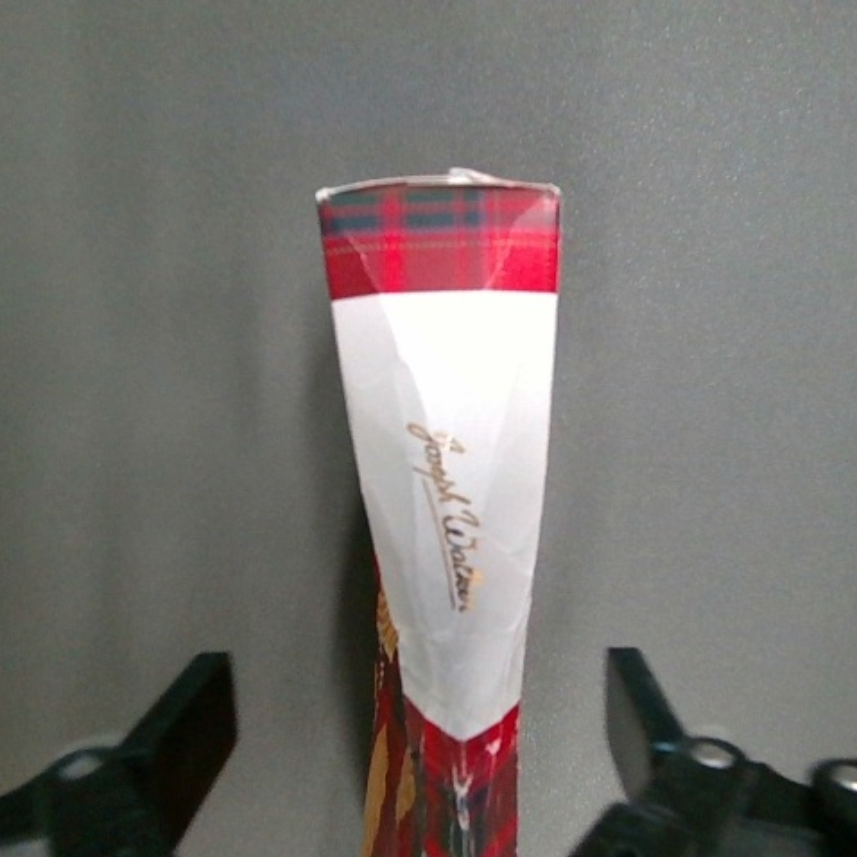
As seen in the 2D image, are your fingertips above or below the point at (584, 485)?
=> Below
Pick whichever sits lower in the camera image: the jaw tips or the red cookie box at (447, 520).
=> The jaw tips
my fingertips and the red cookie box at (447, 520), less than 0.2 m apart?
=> Yes
